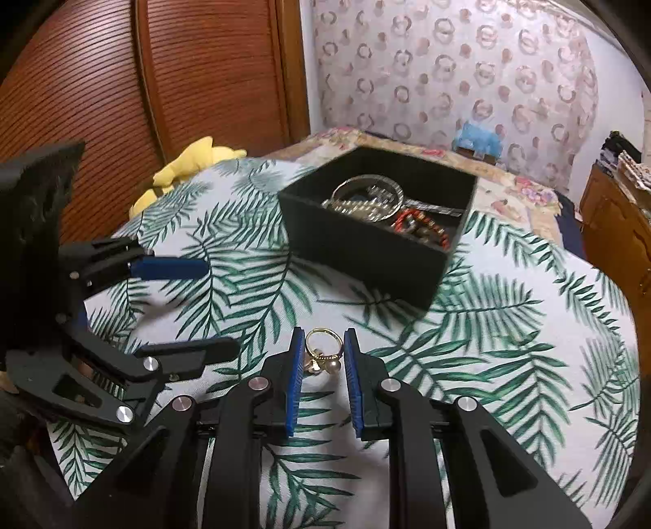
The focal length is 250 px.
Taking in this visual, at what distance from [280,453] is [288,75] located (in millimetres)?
1511

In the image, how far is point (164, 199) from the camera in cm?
33.9

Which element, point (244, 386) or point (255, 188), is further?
point (255, 188)

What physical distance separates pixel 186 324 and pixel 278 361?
0.387 feet

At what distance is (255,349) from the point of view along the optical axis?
0.157m

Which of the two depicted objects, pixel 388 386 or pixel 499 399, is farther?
pixel 499 399

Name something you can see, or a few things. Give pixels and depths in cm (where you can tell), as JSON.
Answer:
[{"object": "wooden door", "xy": [122, 81]}, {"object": "yellow plush toy", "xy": [191, 163], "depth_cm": 58.9}]

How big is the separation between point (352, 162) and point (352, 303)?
0.491ft

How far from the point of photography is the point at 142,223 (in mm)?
297

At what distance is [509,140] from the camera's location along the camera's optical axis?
4.190 feet

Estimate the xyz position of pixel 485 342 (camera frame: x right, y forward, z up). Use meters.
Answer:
(0.109, 0.141, -0.046)

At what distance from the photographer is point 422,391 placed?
0.127 metres

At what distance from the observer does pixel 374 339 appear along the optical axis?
155mm

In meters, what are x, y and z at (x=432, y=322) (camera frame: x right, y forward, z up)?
(0.074, 0.158, -0.033)

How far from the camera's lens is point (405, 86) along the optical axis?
1458mm

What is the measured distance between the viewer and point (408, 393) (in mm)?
74

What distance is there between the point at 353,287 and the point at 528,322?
145 millimetres

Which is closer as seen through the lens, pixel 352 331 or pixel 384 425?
pixel 384 425
